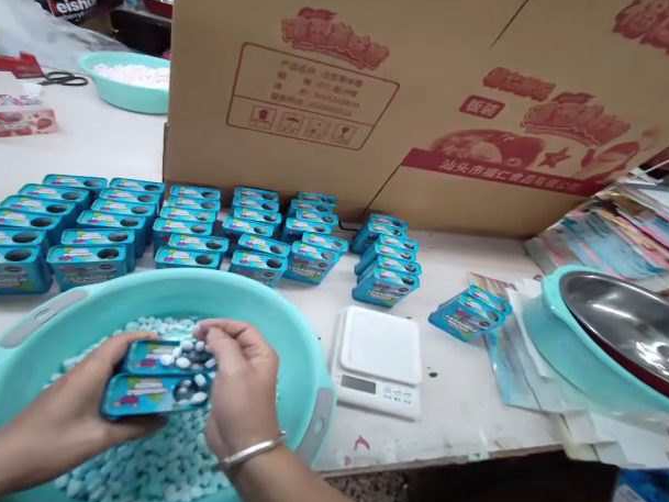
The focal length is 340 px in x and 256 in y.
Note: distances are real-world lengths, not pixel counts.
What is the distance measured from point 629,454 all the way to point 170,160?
2.979 feet

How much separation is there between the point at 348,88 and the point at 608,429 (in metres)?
0.760

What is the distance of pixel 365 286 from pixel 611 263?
0.597 metres

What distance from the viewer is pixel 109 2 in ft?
4.284

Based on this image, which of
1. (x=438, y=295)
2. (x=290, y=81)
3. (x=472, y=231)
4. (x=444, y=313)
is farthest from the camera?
(x=472, y=231)

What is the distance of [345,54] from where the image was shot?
427 mm

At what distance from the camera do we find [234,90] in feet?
1.497

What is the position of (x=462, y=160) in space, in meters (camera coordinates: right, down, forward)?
(0.250, -0.236, 0.658)

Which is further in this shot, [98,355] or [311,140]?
[311,140]

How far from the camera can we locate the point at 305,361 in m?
0.433

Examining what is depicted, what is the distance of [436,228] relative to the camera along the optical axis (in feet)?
2.869

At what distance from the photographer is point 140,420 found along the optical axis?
0.289 metres

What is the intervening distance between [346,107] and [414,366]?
1.744 ft

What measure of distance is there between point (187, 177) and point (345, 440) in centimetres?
57.8

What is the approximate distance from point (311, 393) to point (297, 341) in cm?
7.6

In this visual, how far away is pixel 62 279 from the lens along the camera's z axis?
0.439m

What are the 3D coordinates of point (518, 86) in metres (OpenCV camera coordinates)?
(0.288, -0.340, 0.509)

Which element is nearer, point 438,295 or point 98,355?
point 98,355

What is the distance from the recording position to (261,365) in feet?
1.020

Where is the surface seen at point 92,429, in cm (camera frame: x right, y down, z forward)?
(-16.6, 16.0, 25.1)

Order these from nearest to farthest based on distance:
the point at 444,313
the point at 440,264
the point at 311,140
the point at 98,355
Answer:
the point at 98,355
the point at 311,140
the point at 444,313
the point at 440,264

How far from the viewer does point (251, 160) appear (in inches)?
23.27
